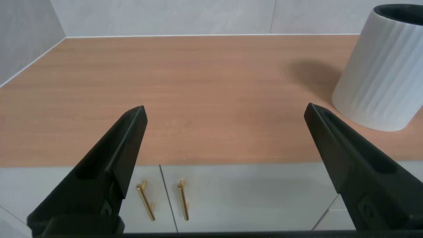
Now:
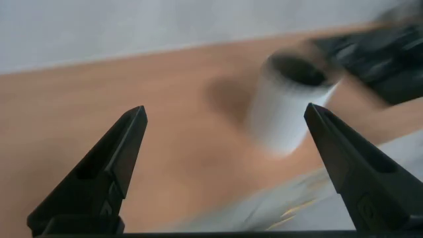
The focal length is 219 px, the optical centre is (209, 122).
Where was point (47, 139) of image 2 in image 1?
[142, 76]
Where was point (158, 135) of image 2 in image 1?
[235, 88]
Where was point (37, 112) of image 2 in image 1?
[139, 61]
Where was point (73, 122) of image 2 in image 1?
[163, 70]
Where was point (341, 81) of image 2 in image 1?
out of view
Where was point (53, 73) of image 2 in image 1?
[156, 41]
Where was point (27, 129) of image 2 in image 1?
[129, 69]
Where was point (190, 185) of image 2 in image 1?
[260, 129]
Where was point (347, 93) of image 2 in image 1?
out of view
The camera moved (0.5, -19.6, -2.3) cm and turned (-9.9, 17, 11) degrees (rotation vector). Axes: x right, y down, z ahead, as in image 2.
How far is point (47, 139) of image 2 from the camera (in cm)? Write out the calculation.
Match in image 1: (142, 76)
Lens distortion: small
With the camera's turn undone = (142, 76) rotated by (9.9, -17, -11) degrees = (41, 47)
Parallax in y = 47 - 139 = -92 px
Pixels from centre = 47 - 122 = -75 px
Depth = (focal length * move down - pixels from centre * move ahead) / parallax = (219 * (-19.6) - (-75) * (-2.3)) / (-92) = (-4292.4 - 172.5) / (-92) = -4464.9 / (-92) = 48.5 cm
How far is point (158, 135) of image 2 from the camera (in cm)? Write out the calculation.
Match in image 1: (235, 88)
Lens distortion: small
With the camera's turn undone = (235, 88) rotated by (9.9, -17, -11) degrees = (158, 49)
Parallax in y = 49 - 135 = -86 px
Pixels from centre = 49 - 122 = -73 px
Depth = (focal length * move down - pixels from centre * move ahead) / parallax = (219 * (-19.6) - (-73) * (-2.3)) / (-86) = (-4292.4 - 167.9) / (-86) = -4460.3 / (-86) = 51.9 cm
